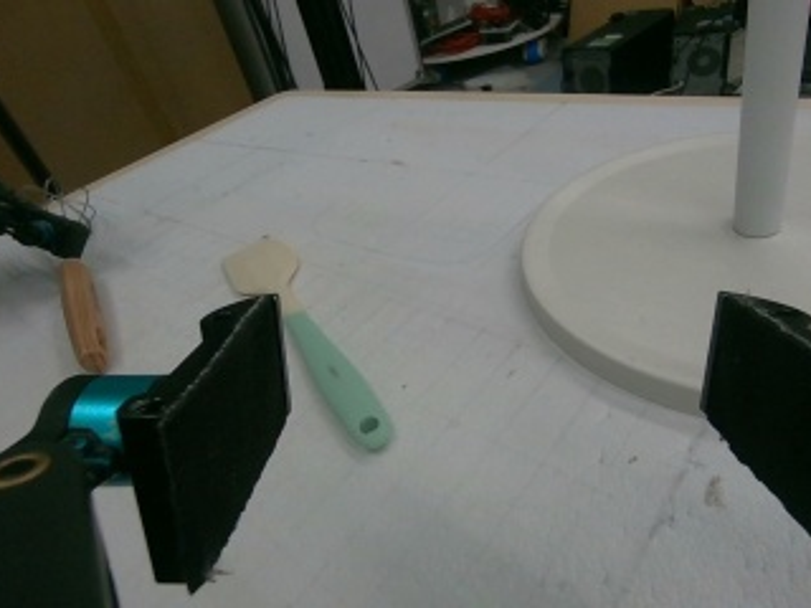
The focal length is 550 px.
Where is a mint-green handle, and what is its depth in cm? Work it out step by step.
Position in the image: (351, 399)
Edges: (322, 391), (354, 367)
Size in the image = √((354 - 322)² + (391 - 367)²) = 40 px
Actual size ≈ 1.6 cm
Distance from the camera = focal length · actual size / size in the image = 550 · 1.6 / 40 = 22.0 cm
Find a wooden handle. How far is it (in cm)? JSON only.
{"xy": [82, 310], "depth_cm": 31.7}
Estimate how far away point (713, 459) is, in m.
0.17
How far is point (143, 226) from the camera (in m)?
0.44
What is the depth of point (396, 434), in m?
0.21
